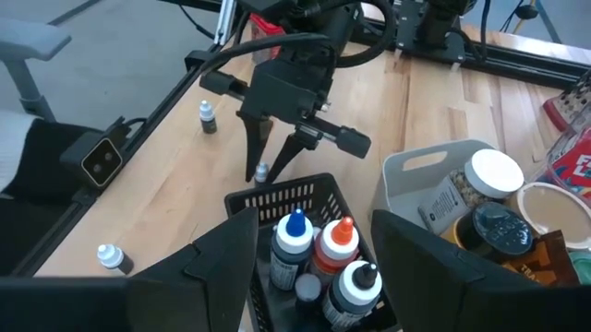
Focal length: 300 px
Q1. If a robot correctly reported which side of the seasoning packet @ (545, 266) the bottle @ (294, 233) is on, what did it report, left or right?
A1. left

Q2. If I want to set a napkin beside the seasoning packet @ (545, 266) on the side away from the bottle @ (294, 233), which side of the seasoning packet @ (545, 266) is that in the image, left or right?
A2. right

